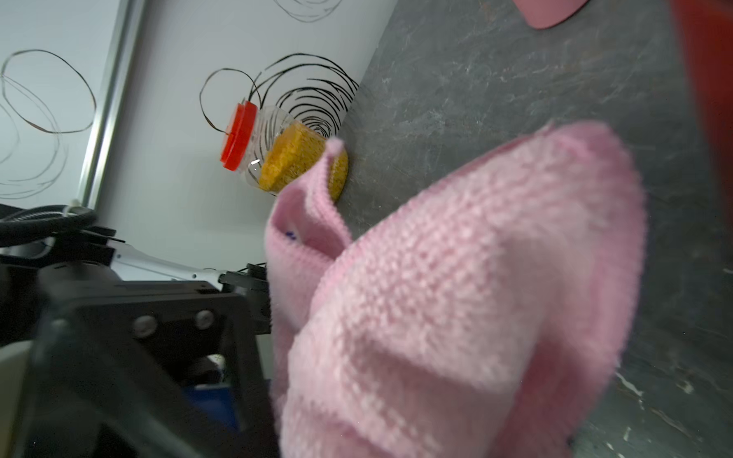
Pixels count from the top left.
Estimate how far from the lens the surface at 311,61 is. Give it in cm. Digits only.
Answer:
59.3
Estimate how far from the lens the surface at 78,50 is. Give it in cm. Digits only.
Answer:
44.3
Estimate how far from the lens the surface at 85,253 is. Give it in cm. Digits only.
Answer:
19.7
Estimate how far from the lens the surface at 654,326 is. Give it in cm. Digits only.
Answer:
16.5
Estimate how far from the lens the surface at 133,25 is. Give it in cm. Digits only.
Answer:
44.3
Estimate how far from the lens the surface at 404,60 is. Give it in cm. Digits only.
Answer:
46.6
